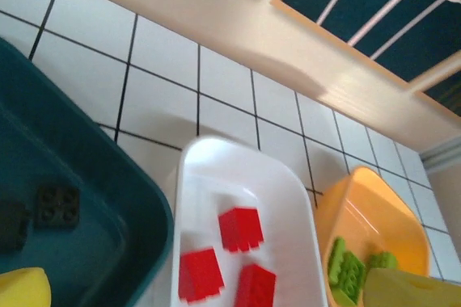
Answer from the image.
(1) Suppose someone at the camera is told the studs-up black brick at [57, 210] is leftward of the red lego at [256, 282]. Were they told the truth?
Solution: yes
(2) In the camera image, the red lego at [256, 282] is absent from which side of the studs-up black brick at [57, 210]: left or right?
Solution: left
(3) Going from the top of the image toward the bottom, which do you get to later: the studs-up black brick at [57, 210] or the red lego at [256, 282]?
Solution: the red lego
